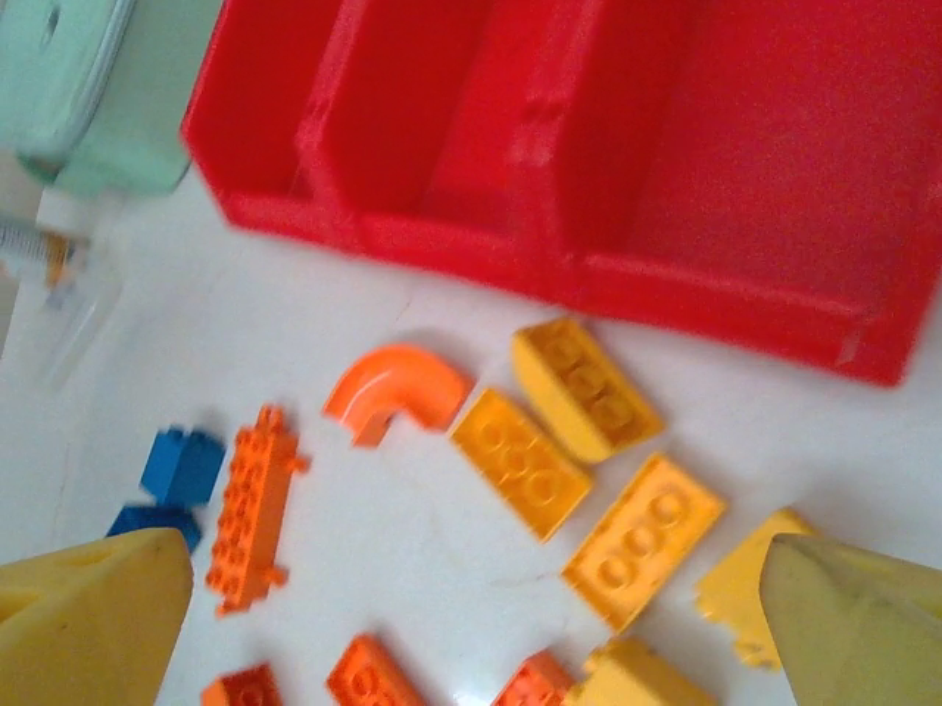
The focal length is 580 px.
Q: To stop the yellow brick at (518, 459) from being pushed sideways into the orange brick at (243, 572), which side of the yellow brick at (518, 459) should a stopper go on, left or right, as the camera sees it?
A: left
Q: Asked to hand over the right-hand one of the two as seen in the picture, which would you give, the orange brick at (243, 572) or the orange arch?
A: the orange arch
